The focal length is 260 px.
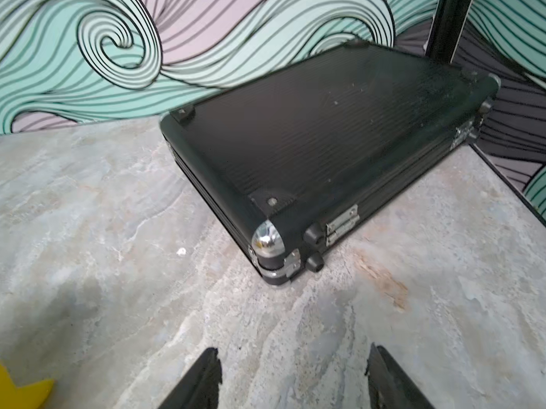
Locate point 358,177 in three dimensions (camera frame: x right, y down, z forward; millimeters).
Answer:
(66, -19, 196)

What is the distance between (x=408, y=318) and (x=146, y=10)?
471 mm

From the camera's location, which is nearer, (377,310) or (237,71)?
(377,310)

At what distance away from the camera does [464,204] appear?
0.25 m

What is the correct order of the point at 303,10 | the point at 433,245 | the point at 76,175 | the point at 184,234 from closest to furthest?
the point at 433,245 < the point at 184,234 < the point at 76,175 < the point at 303,10

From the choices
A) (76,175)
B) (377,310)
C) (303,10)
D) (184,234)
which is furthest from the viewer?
(303,10)

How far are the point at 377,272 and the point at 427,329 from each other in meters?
0.05

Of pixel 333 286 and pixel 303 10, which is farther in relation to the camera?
pixel 303 10

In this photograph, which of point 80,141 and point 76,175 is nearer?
point 76,175

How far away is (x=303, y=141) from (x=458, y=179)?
0.18 meters

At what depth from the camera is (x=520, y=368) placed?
6.23 inches

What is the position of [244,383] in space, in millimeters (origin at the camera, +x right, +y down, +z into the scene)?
(-18, 109, 168)

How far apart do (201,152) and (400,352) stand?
21.3 cm

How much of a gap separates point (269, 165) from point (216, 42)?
0.29 m

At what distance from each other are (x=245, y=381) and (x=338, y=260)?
0.11 meters

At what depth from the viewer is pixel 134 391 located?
0.560ft

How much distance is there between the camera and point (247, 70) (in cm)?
43.2

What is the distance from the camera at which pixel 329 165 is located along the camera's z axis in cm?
20.8

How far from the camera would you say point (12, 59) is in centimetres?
40.8

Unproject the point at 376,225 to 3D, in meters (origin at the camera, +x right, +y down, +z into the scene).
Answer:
(0.099, 0.019, 0.240)

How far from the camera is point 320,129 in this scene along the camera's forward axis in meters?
0.24

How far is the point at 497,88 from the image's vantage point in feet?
0.86

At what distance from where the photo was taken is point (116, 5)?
0.38m
